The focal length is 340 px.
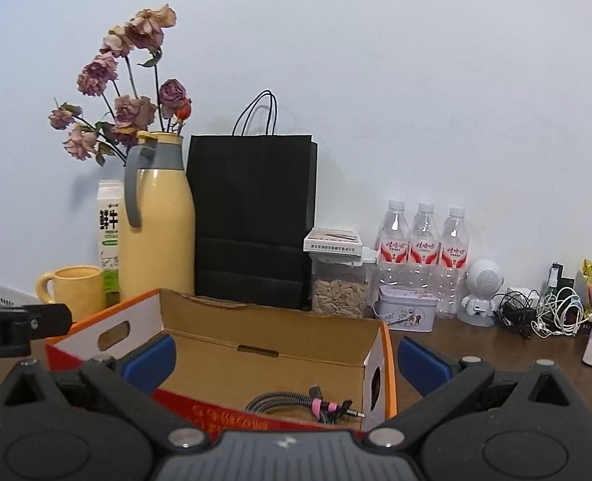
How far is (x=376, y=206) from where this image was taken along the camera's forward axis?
2.255 feet

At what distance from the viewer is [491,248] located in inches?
25.60

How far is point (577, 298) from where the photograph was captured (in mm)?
531

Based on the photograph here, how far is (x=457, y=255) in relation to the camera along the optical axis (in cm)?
61.3

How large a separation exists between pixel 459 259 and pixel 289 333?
0.380 meters

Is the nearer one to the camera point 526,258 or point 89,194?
point 526,258

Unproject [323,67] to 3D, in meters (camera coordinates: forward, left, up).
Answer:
(0.668, -0.060, 0.375)

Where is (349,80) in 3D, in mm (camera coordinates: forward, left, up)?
(663, -115, 341)

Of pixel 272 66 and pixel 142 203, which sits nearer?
pixel 142 203

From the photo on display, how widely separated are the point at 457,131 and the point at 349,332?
1.616 ft

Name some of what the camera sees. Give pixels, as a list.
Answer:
- coiled grey braided cable (306,405)

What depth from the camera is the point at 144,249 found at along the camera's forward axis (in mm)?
504

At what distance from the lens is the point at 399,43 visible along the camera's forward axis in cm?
63.1

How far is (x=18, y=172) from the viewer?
0.865 metres

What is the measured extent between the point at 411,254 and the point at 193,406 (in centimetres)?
52.1

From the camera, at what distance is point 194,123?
2.404 ft

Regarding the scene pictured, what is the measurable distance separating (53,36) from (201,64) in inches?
26.39

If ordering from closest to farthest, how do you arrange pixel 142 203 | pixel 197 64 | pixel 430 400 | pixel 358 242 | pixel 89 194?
pixel 430 400 → pixel 142 203 → pixel 358 242 → pixel 197 64 → pixel 89 194
